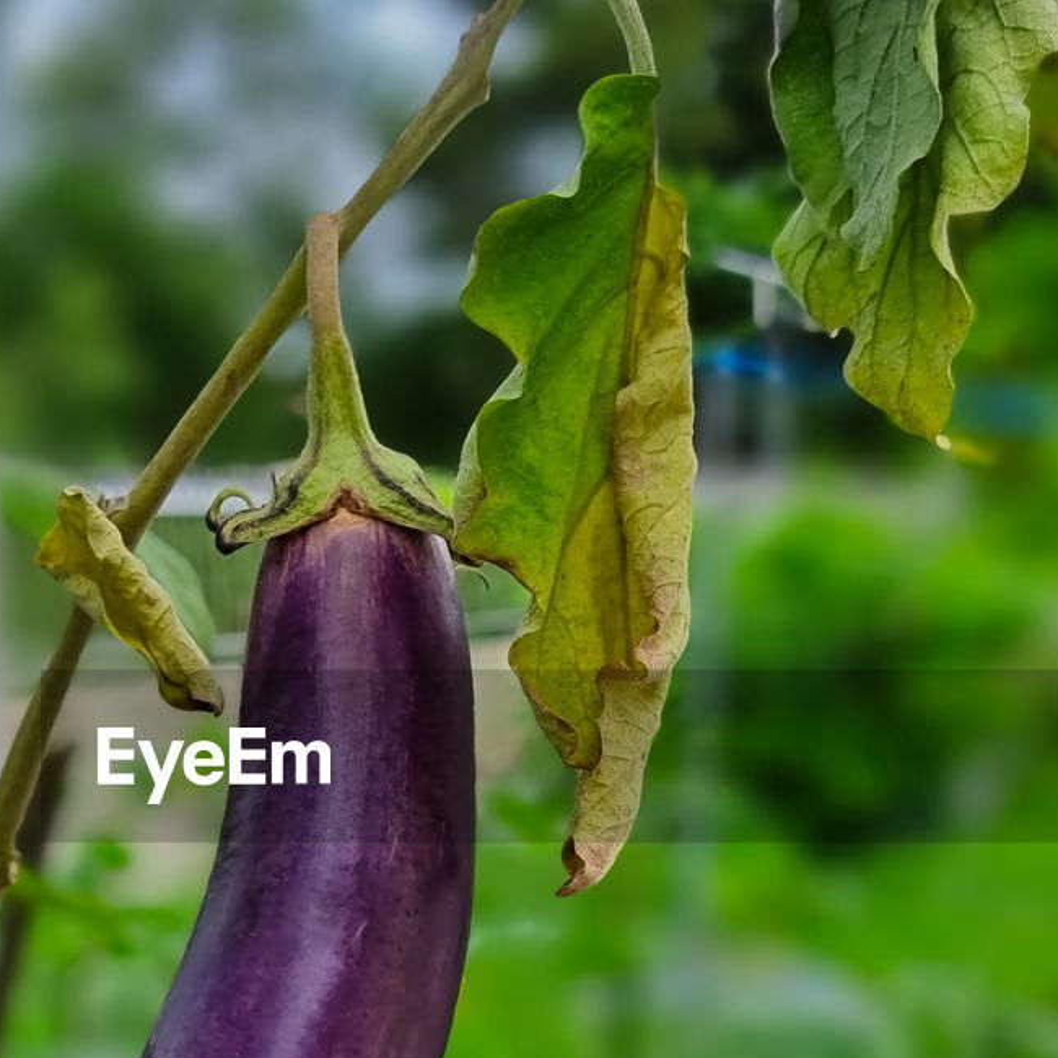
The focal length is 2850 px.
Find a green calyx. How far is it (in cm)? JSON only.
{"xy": [331, 440], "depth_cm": 48.2}
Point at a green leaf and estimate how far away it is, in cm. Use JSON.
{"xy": [588, 456], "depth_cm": 47.9}
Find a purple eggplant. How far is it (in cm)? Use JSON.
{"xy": [306, 961], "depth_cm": 46.1}
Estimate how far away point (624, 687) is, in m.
0.476
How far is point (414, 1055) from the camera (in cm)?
46.4
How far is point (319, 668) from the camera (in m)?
0.473
